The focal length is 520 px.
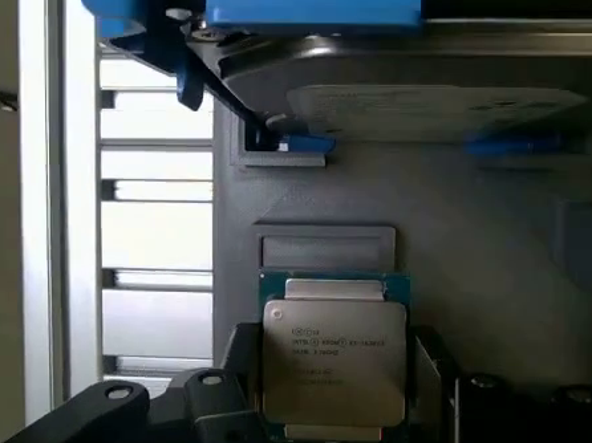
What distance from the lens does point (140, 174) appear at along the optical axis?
0.22m

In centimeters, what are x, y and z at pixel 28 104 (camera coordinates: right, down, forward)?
(-11.5, -5.0, 21.9)

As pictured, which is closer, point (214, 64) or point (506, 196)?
point (214, 64)

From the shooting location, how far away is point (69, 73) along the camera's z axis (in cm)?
22.1

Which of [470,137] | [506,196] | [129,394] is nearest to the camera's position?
[129,394]

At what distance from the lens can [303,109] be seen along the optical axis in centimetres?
12.1

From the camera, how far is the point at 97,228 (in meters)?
0.23

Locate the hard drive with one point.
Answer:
(440,112)

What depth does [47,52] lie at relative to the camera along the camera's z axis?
0.714ft

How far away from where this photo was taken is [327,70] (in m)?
0.08

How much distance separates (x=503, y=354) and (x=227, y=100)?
6.40 inches

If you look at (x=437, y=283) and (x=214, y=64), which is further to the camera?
(x=437, y=283)

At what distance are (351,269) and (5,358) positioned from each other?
113.5 centimetres

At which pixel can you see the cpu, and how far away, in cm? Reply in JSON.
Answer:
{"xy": [333, 365], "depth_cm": 14.3}

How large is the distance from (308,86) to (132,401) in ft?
0.22

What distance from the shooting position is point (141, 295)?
0.23 meters

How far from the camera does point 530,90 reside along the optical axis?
0.304ft

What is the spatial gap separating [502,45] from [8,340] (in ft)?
4.08

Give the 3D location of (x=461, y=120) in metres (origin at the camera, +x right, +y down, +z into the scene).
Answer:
(0.044, -0.027, 0.139)
